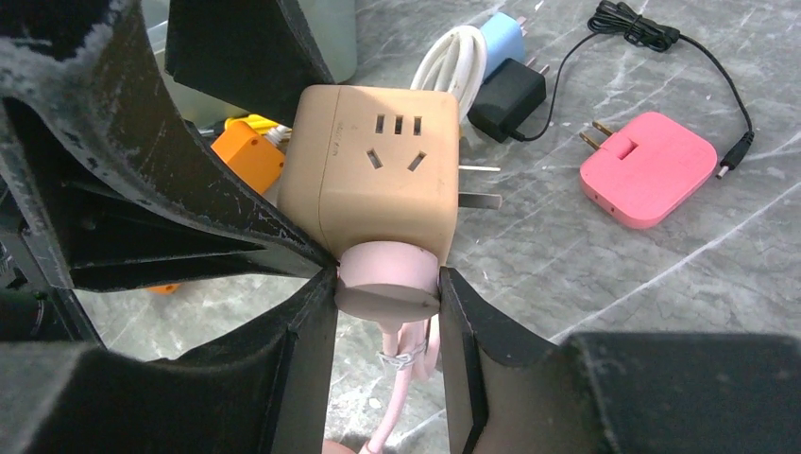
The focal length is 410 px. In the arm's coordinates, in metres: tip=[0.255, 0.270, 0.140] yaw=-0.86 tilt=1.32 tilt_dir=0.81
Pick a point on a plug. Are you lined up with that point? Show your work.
Plug: pixel (510, 96)
Spot straight below the gripper: (392, 276)
Gap right in the image ≈ 0.043 m
Gap up in the image ≈ 0.154 m
Image right, in the arm's axes = (cos(yaw), sin(yaw)) = (cos(-0.86), sin(-0.86)) = (0.652, -0.758)
Image up, in the arm's axes = (-sin(yaw), cos(yaw)) = (0.758, 0.652)
Move = gap right × image right + gap up × image up = 0.043 × (0.652, -0.758) + 0.154 × (0.758, 0.652) = (0.145, 0.068) m
New position = tip + move = (0.255, 0.270) + (0.145, 0.068) = (0.400, 0.338) m
Length of the move = √(0.145² + 0.068²) = 0.160 m
Lined up (within 0.02 m)? 0.160 ≥ 0.02, so no
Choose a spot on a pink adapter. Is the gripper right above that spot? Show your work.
Pink adapter: pixel (649, 165)
Spot straight below the gripper: (392, 276)
Gap right in the image ≈ 0.118 m
Gap up in the image ≈ 0.090 m
Image right, in the arm's axes = (cos(yaw), sin(yaw)) = (cos(-0.86), sin(-0.86)) = (0.652, -0.758)
Image up, in the arm's axes = (-sin(yaw), cos(yaw)) = (0.758, 0.652)
Move = gap right × image right + gap up × image up = 0.118 × (0.652, -0.758) + 0.090 × (0.758, 0.652) = (0.145, -0.031) m
New position = tip + move = (0.255, 0.270) + (0.145, -0.031) = (0.400, 0.239) m
Length of the move = √(0.145² + (-0.031)²) = 0.148 m
Lined up (within 0.02 m)? 0.148 ≥ 0.02, so no
